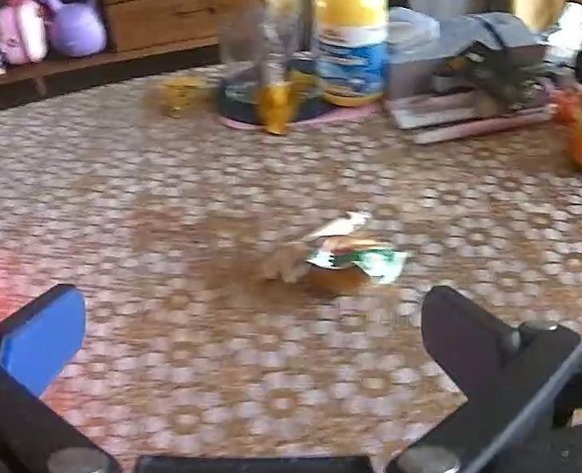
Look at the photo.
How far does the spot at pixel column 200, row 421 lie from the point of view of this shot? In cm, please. 28 centimeters
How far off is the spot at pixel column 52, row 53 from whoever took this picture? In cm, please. 161 centimeters
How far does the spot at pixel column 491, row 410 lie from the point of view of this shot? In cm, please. 7 centimeters
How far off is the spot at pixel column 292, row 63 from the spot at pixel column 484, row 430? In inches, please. 18 inches
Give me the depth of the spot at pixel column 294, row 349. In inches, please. 12 inches
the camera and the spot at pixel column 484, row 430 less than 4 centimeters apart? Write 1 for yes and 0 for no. 0
